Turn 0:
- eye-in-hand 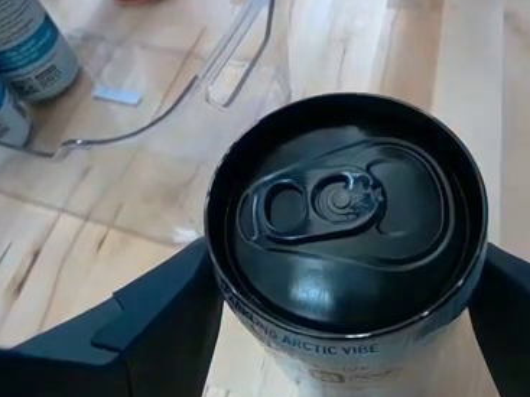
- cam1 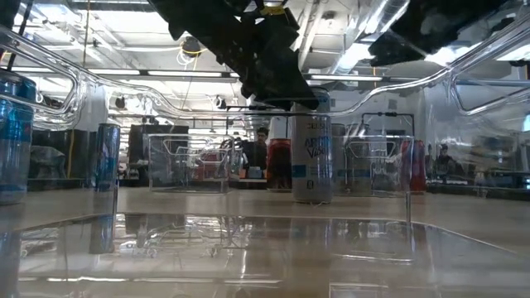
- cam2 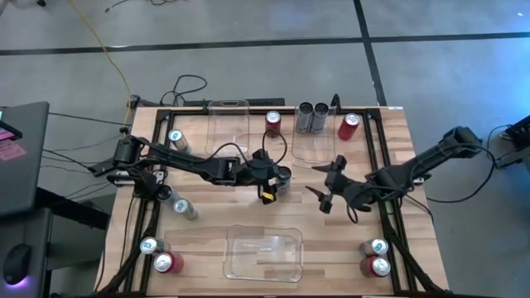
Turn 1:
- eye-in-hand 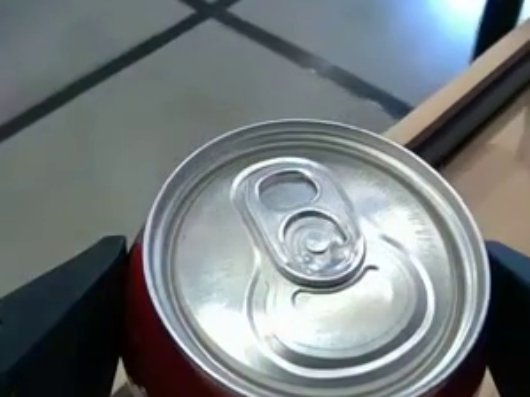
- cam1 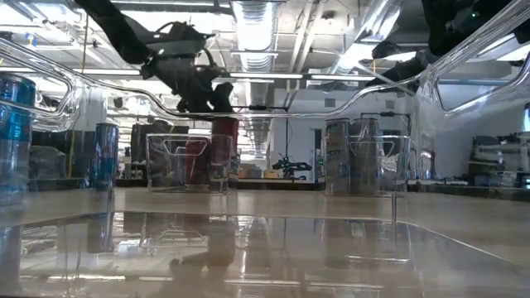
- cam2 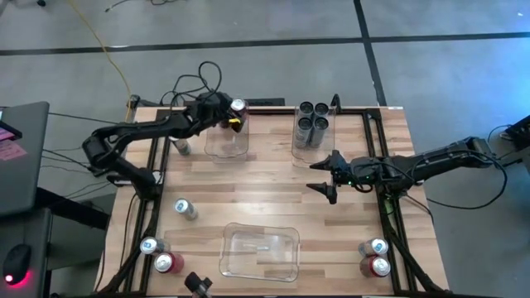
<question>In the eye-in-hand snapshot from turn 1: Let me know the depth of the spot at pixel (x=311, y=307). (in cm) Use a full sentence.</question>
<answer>Along the camera's viewing axis, the spot at pixel (x=311, y=307) is 8.5 cm out.</answer>
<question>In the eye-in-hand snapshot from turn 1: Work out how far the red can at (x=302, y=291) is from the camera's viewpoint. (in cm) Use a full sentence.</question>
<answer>Relative to the camera, the red can at (x=302, y=291) sits at a depth of 8.6 cm.</answer>
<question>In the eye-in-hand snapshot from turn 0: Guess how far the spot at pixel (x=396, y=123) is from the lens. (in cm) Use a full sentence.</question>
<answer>The camera is separated from the spot at pixel (x=396, y=123) by 10.0 cm.</answer>
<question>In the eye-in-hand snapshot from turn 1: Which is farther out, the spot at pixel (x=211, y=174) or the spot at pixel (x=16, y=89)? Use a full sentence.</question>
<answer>Of the pair the spot at pixel (x=211, y=174) and the spot at pixel (x=16, y=89), the one farther out is the spot at pixel (x=16, y=89).</answer>
